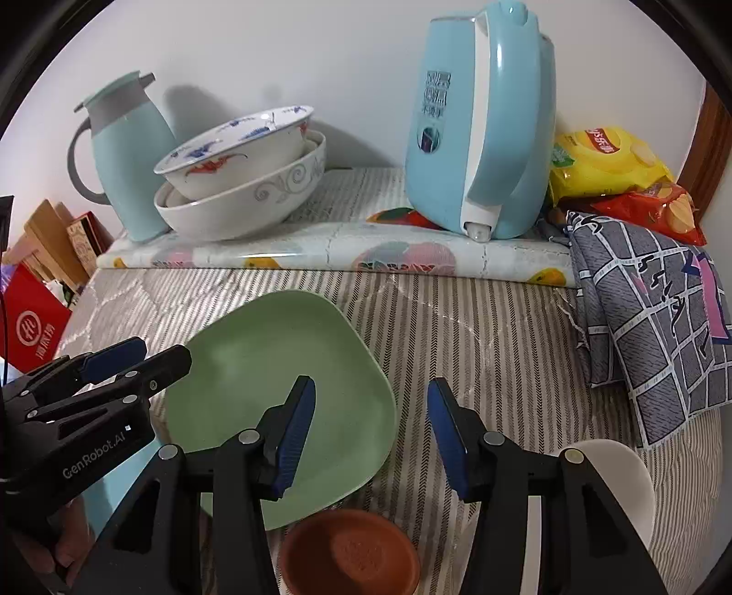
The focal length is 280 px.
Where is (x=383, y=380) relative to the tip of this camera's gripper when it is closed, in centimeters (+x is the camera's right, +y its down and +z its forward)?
(0.5, 0.0, 2.0)

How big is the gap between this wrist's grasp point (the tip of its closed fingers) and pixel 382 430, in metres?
0.035

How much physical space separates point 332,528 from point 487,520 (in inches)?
4.22

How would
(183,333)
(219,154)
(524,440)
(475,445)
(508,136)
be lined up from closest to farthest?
1. (475,445)
2. (508,136)
3. (524,440)
4. (219,154)
5. (183,333)

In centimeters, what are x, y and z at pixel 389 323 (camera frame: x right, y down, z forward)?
(1.3, 0.8, 20.6)

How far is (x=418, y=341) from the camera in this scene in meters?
0.197

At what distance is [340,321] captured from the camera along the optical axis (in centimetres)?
17.7

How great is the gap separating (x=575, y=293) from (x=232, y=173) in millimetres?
317

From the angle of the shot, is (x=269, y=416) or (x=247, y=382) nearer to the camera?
(x=269, y=416)

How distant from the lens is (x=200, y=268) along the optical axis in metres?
0.254

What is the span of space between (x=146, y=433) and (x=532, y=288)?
274mm

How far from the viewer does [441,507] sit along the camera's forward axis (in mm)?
133

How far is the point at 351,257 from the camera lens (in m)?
0.217

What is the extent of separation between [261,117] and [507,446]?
39.7cm

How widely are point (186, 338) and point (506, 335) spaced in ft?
0.870

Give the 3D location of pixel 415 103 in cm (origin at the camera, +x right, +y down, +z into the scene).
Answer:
(3.9, -18.3, 19.7)

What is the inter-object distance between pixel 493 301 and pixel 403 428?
12.1cm

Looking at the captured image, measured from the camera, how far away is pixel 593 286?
0.162 m

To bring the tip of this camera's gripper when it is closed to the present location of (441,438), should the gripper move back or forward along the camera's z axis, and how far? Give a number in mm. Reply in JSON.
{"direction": "back", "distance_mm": 40}

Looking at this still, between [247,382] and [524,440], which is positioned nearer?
[524,440]

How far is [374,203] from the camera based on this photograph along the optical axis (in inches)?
11.37

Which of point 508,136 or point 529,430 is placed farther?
point 529,430

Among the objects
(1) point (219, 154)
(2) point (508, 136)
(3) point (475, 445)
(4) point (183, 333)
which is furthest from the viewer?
(4) point (183, 333)

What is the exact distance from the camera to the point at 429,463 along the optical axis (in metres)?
0.150

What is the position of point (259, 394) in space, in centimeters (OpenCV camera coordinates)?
(-7.8, 5.7, 17.9)

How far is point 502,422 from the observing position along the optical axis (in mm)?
159

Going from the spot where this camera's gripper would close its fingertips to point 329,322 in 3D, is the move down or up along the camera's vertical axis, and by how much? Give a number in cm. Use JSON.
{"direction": "up", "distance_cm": 2.9}
